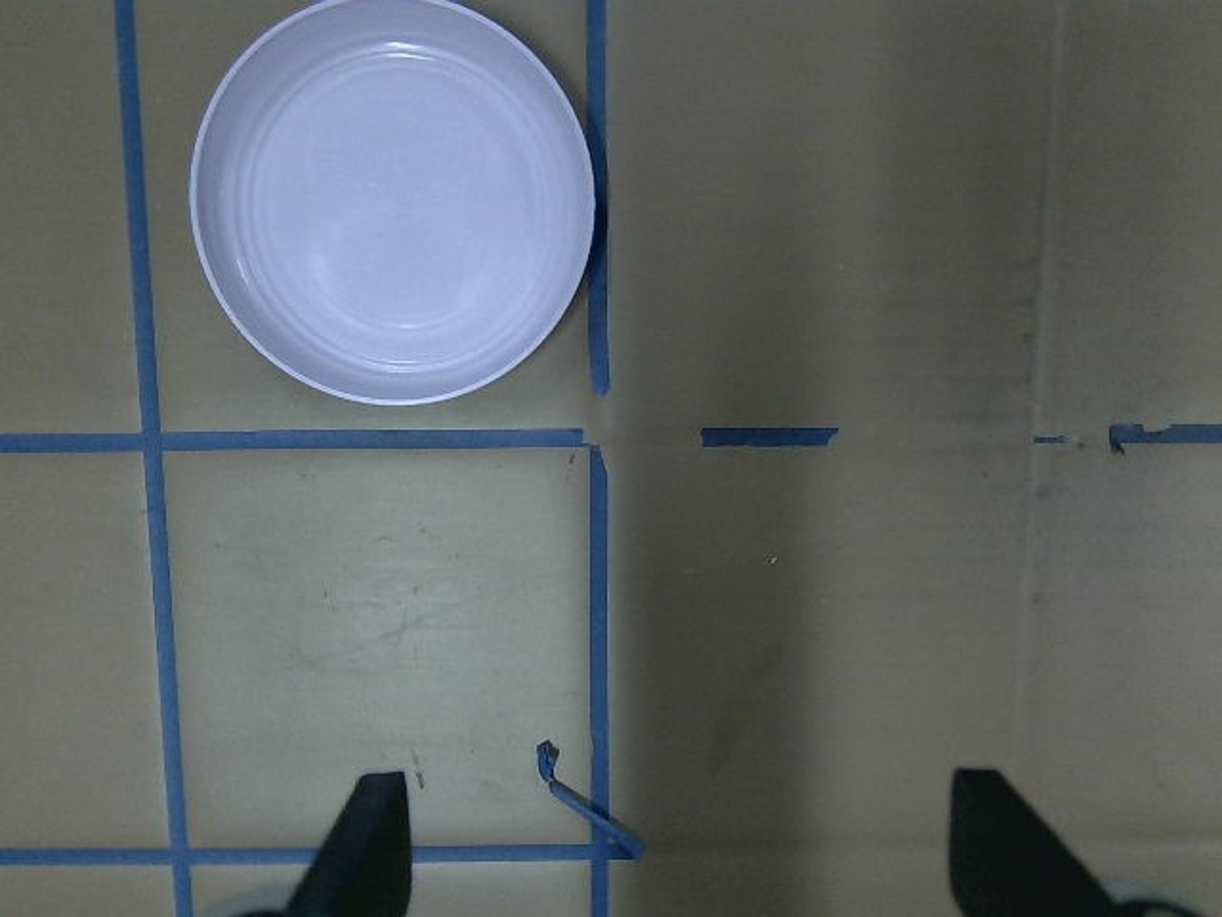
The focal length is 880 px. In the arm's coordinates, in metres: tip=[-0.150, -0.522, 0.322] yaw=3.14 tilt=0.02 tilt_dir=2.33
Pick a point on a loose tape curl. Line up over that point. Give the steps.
Loose tape curl: pixel (573, 795)
Spot straight below the gripper: (630, 494)
Offset right in the picture ≈ -0.035 m
Offset up in the picture ≈ -0.174 m
Picture right, in the arm's axes = (cos(yaw), sin(yaw)) = (cos(3.14), sin(3.14)) = (-1.000, 0.002)
Picture up, in the arm's axes = (-sin(yaw), cos(yaw)) = (-0.002, -1.000)
Move = offset right × picture right + offset up × picture up = -0.035 × (-1.000, 0.002) + (-0.174) × (-0.002, -1.000) = (0.035, 0.174) m
Target = tip + move = (-0.150, -0.522) + (0.035, 0.174) = (-0.115, -0.348) m
Distance to move = √(0.035² + 0.174²) = 0.177 m
Lined up before the move (within 0.02 m)? 0.177 ≥ 0.02, so no
